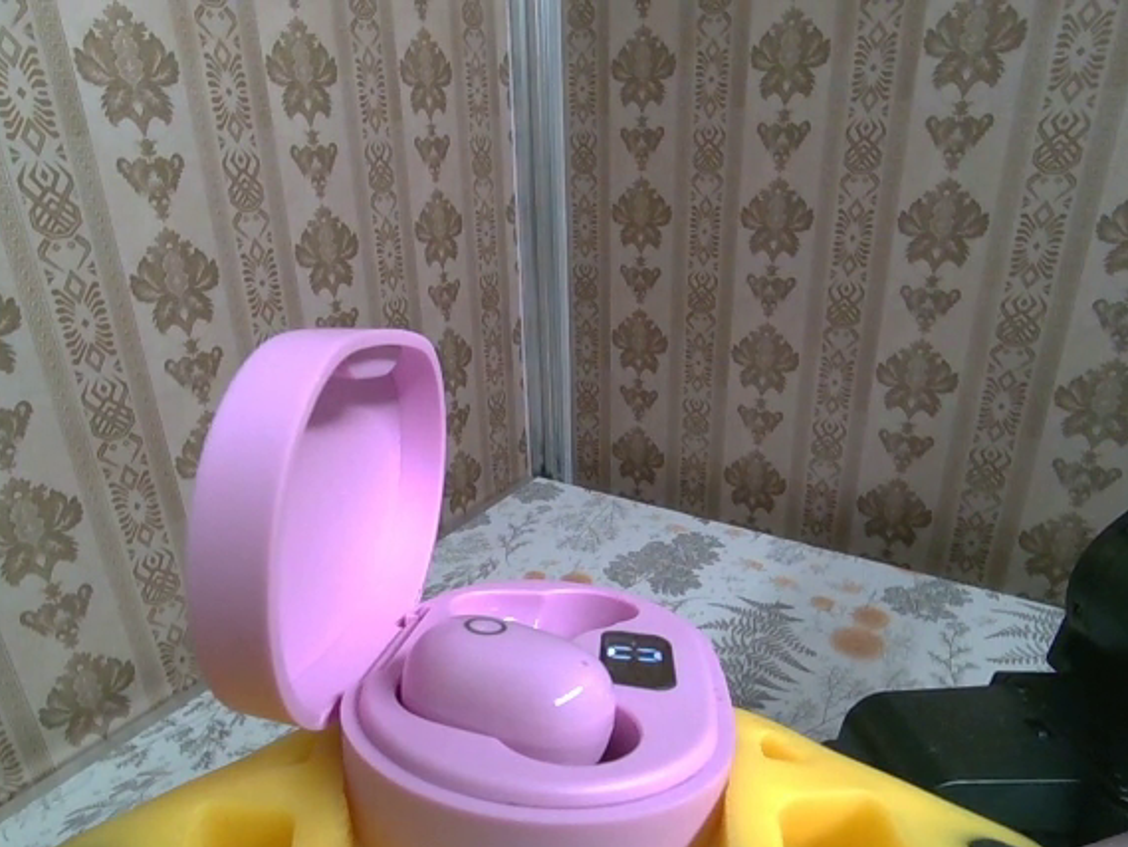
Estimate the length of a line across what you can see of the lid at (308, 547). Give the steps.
Physical size ~ 3.9 cm
Opposite edges: (274, 718), (351, 331)
Size in pixels = sqrt((351 - 274)**2 + (718 - 331)**2) = 395 px
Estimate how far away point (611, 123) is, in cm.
77.7
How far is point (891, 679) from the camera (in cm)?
56.5
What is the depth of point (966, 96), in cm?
59.8
